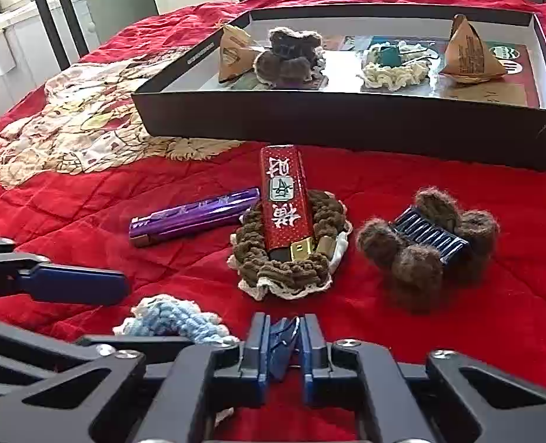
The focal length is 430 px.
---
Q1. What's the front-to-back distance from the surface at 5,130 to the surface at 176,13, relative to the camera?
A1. Approx. 21.8 cm.

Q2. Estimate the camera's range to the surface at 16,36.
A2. Approx. 224.7 cm.

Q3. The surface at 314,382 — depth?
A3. Approx. 9.1 cm.

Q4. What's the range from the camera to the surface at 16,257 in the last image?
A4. Approx. 18.0 cm.

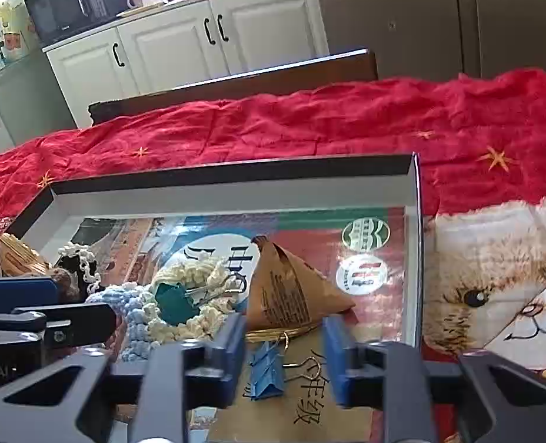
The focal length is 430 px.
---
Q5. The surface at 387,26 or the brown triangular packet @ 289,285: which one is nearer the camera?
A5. The brown triangular packet @ 289,285.

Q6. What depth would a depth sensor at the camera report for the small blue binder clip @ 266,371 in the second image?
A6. Approx. 19.2 cm.

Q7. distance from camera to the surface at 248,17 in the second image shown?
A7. Approx. 153.4 cm.

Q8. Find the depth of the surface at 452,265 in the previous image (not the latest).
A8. Approx. 17.7 cm.

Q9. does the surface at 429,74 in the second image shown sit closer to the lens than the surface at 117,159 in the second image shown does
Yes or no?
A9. No.

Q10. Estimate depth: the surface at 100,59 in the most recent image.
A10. Approx. 176.5 cm.

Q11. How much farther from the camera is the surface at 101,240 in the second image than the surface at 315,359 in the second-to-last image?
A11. 22.8 cm.

